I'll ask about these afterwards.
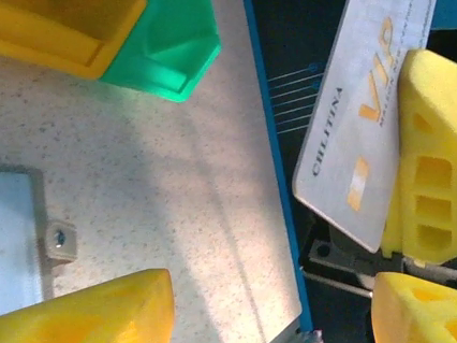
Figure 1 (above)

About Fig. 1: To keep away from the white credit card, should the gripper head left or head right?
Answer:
left
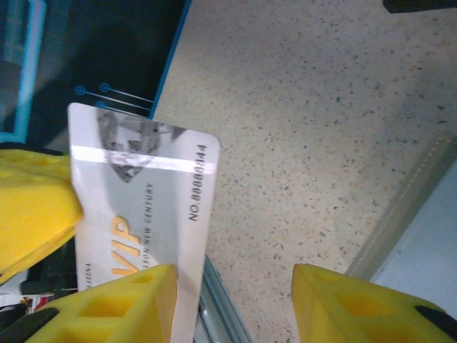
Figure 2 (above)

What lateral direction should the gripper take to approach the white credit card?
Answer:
left
